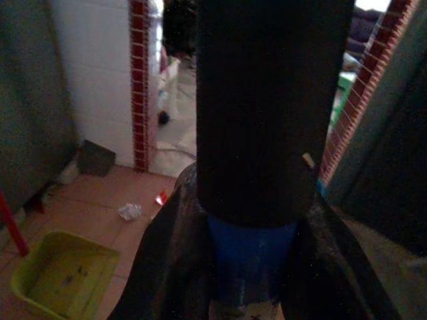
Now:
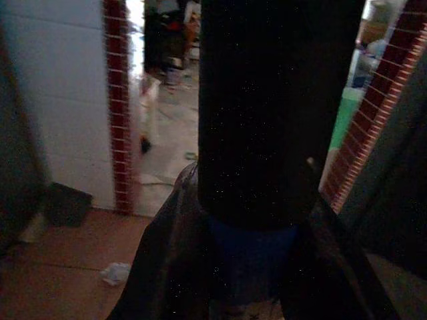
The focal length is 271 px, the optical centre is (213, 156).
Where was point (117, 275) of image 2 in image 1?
[130, 212]
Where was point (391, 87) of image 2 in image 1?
[377, 65]
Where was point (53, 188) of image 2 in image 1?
[85, 144]
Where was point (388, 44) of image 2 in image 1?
[380, 26]
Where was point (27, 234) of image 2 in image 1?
[62, 177]
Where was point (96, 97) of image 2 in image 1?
[121, 66]
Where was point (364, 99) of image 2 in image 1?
[356, 77]
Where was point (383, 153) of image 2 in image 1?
[370, 127]
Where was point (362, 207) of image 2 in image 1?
[351, 178]
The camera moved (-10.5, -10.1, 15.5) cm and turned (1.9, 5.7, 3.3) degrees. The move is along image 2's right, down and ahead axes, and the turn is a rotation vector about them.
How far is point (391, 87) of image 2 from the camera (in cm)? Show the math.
Match in image 1: (377, 65)
Lens distortion: small
Without the rotation = (377, 65) rotated by (-1.9, -5.7, -3.3) degrees = (336, 71)
Shift in x = 336 - 391 = -55 px
Pixels from centre = 336 - 213 = 123 px
Depth = (focal length * move right - pixels from centre * move ahead) / shift = (271 * (-10.5) - 123 * 15.5) / (-55) = (-2845.5 - 1906.5) / (-55) = -4752 / (-55) = 86.4 cm
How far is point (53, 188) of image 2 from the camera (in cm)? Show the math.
Match in image 1: (85, 144)
Lens distortion: small
Without the rotation = (85, 144) rotated by (-1.9, -5.7, -3.3) degrees = (50, 161)
Shift in y = 161 - 188 = -27 px
Pixels from centre = 161 - 156 = 5 px
Depth = (focal length * move down - pixels from centre * move ahead) / shift = (271 * (-10.1) - 5 * 15.5) / (-27) = (-2737.1 - 77.5) / (-27) = -2814.6 / (-27) = 104.2 cm
